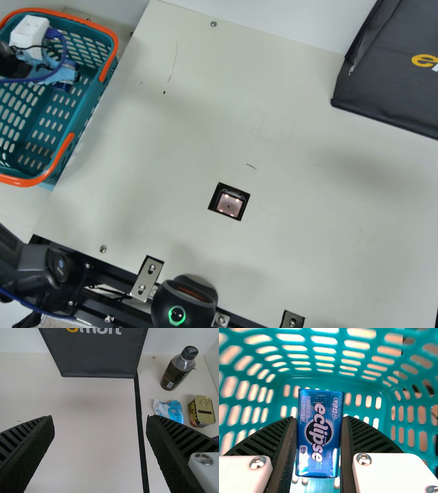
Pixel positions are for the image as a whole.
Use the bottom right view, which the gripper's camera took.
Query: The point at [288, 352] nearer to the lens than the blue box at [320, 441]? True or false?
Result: false
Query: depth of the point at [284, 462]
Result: 7.3cm
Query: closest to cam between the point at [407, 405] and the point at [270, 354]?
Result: the point at [270, 354]
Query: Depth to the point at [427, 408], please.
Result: 15.1cm
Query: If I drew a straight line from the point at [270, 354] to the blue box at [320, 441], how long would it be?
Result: 12.1cm
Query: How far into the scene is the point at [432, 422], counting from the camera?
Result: 14.4cm
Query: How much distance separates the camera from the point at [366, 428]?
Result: 10.5cm
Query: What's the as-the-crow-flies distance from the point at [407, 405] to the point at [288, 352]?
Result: 17.3cm
